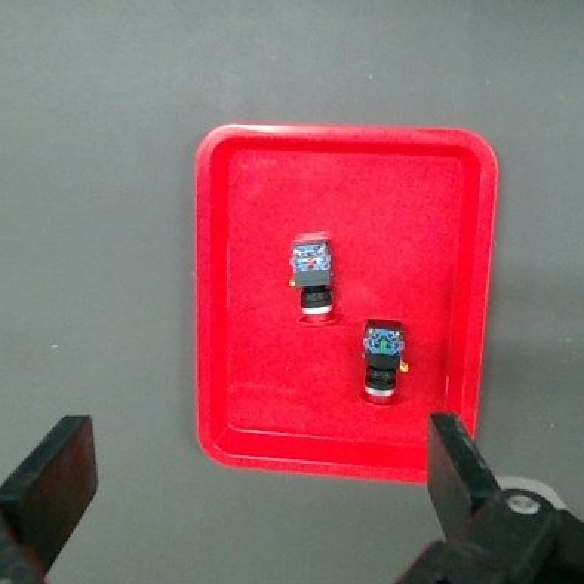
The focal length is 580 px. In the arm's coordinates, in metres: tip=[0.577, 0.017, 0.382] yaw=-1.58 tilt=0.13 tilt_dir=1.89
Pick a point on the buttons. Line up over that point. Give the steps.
Buttons: pixel (313, 273)
Where the gripper would land: (337, 248)
Error right in the picture ≈ -0.020 m
Error up in the picture ≈ -0.020 m
Picture right, in the arm's axes = (cos(yaw), sin(yaw)) = (cos(-1.58), sin(-1.58)) = (-0.009, -1.000)
Picture up, in the arm's axes = (-sin(yaw), cos(yaw)) = (1.000, -0.009)
Move = error right · picture right + error up · picture up = -0.020 · (-0.009, -1.000) + (-0.020) · (1.000, -0.009) = (-0.020, 0.020) m
Goal = tip + move = (0.577, 0.017) + (-0.020, 0.020) = (0.557, 0.037) m
Distance to move = √((-0.020)² + 0.020²) = 0.028 m
Lined up before moving (within 0.02 m)? 0.028 ≥ 0.02, so no
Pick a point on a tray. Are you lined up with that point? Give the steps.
Tray: pixel (252, 316)
Where the gripper would land: (337, 248)
Error right in the picture ≈ -0.083 m
Error up in the picture ≈ -0.069 m
Picture right, in the arm's axes = (cos(yaw), sin(yaw)) = (cos(-1.58), sin(-1.58)) = (-0.009, -1.000)
Picture up, in the arm's axes = (-sin(yaw), cos(yaw)) = (1.000, -0.009)
Move = error right · picture right + error up · picture up = -0.083 · (-0.009, -1.000) + (-0.069) · (1.000, -0.009) = (-0.068, 0.084) m
Goal = tip + move = (0.577, 0.017) + (-0.068, 0.084) = (0.509, 0.101) m
Distance to move = √((-0.068)² + 0.084²) = 0.108 m
Lined up (within 0.02 m)? 0.108 ≥ 0.02, so no
